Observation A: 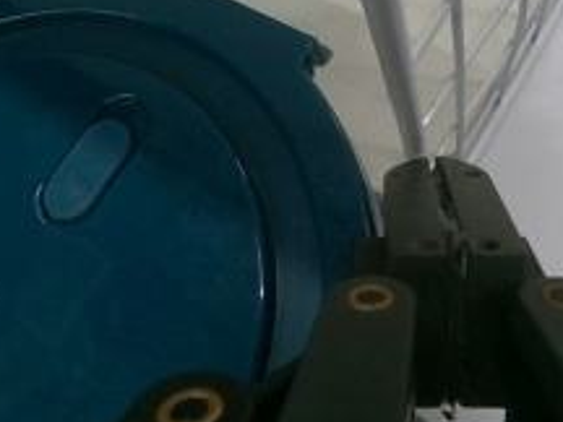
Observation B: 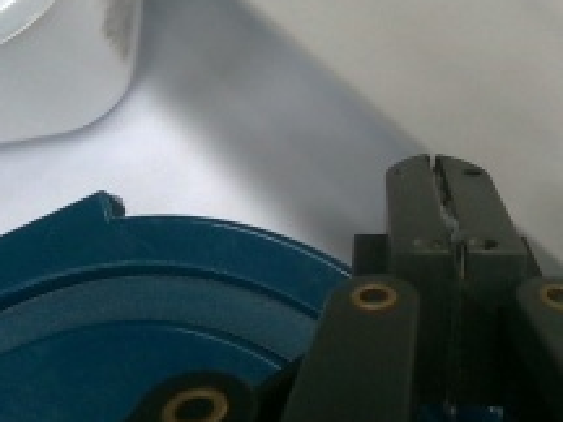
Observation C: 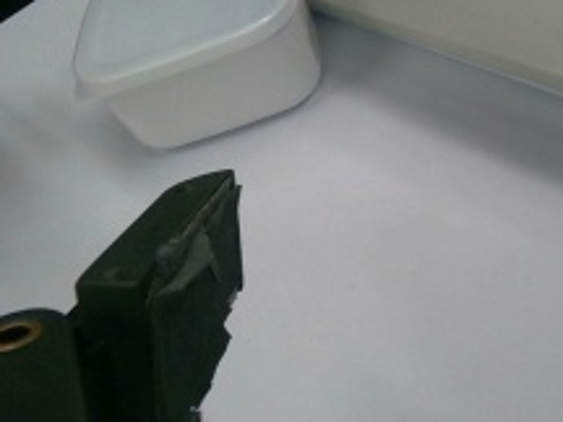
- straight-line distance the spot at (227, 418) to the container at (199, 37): 17.5 cm
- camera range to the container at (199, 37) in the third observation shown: 28.4 cm
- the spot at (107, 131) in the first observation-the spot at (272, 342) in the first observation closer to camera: the spot at (272, 342) in the first observation
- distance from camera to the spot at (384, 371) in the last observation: 22.3 cm
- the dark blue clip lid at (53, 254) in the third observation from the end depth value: 11.8 cm
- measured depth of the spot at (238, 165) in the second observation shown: 19.2 cm
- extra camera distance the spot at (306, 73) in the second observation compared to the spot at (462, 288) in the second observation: 12.2 cm
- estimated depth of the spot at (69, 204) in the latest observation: 35.1 cm
